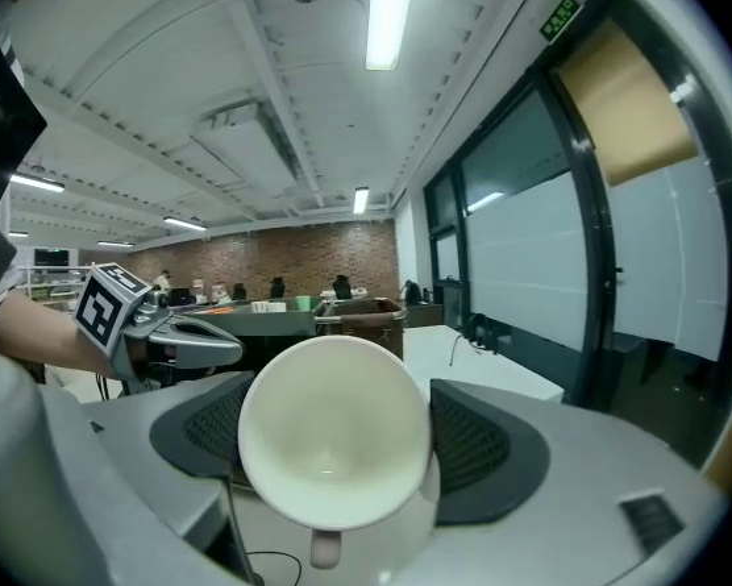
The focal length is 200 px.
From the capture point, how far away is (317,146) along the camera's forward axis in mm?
2192

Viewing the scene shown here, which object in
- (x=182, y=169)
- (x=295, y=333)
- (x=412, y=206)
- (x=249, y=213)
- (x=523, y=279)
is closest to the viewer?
(x=295, y=333)

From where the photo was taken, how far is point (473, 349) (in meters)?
1.522

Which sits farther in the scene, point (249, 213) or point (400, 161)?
point (249, 213)

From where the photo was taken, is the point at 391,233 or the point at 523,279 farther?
the point at 391,233

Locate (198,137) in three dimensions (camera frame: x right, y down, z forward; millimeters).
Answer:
(-1570, -1482, 1169)

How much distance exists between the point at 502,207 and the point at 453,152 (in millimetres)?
1084

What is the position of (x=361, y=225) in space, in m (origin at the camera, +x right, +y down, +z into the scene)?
(-0.093, -1.588, 4.535)

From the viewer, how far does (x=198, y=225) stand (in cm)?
327.5

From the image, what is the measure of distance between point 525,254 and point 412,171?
6.868 ft

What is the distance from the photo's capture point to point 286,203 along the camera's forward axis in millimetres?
3258

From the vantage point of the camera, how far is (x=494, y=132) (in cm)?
146.6

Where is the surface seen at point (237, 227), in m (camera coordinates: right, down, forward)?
(-3.188, -1.634, 4.189)

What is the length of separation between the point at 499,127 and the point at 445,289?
2361 mm

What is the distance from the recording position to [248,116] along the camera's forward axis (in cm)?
117.1

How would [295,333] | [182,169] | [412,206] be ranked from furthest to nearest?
[412,206] > [182,169] > [295,333]

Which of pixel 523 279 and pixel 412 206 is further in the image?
pixel 412 206

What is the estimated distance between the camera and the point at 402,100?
1.508 meters

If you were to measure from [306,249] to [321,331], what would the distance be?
420.3 cm

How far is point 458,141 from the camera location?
1886mm

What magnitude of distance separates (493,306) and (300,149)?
9.306 feet

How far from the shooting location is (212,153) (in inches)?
58.19

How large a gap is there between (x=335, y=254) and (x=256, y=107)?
3.461 metres
